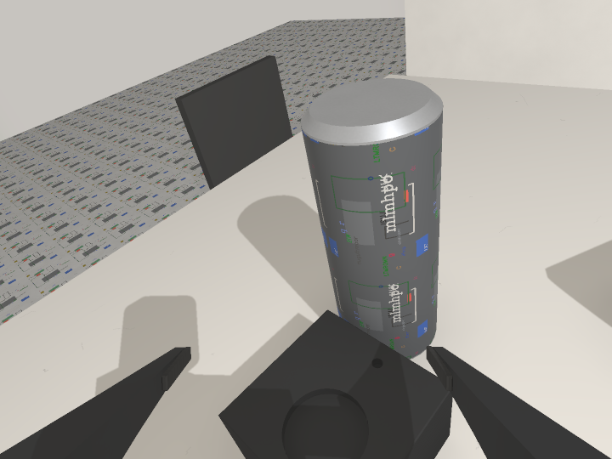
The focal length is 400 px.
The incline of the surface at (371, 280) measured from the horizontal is 90 degrees.
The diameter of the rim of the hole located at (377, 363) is 0.5 cm.
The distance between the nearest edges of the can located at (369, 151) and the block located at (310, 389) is 0.6 cm.
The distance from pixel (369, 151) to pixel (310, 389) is 9.8 cm.
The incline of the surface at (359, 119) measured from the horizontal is 0 degrees.
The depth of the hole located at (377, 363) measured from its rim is 0.4 cm.
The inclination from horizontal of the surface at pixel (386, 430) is 0 degrees.
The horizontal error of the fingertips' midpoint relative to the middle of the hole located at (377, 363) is 2.7 cm.
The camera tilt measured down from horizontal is 37 degrees.
